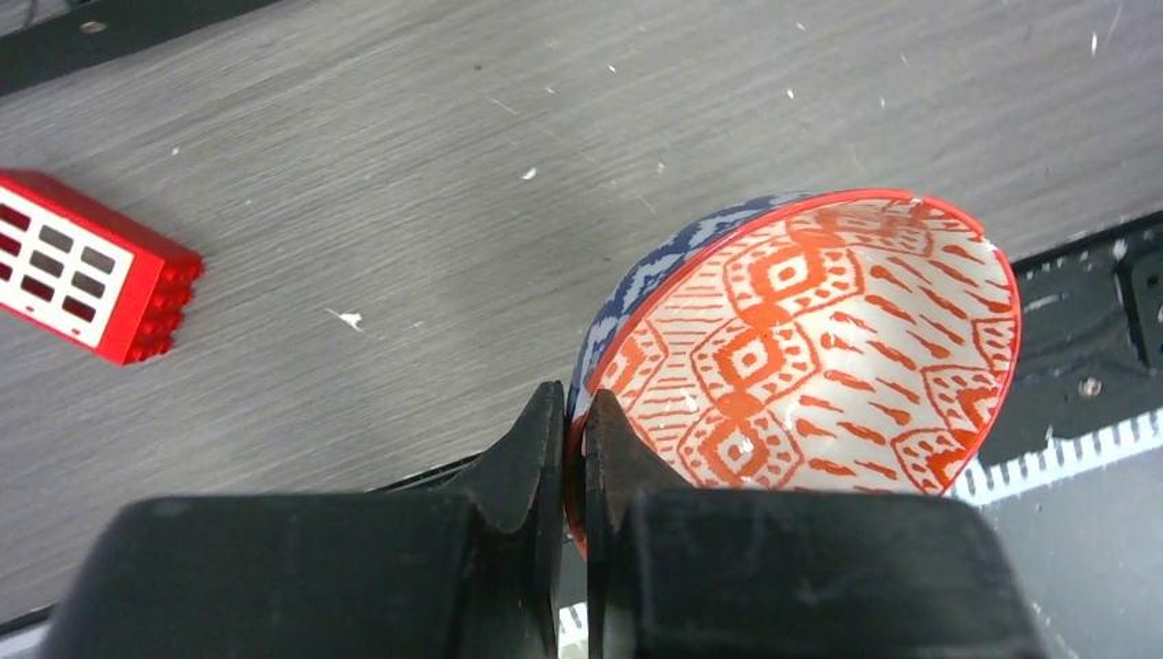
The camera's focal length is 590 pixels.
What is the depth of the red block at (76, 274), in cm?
29.7
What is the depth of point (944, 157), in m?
0.318
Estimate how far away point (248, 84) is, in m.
0.310
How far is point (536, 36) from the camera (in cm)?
30.6
